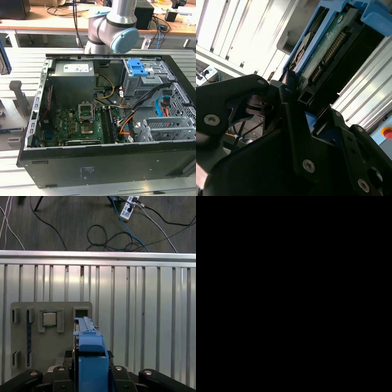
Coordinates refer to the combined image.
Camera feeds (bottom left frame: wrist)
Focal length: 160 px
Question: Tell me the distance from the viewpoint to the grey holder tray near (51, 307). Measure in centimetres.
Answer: 41

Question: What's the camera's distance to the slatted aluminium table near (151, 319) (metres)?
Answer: 0.42

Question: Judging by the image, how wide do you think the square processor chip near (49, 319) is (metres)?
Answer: 0.03

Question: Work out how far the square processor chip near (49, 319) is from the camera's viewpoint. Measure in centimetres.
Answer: 40

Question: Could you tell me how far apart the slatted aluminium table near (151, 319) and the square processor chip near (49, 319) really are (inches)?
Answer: 10

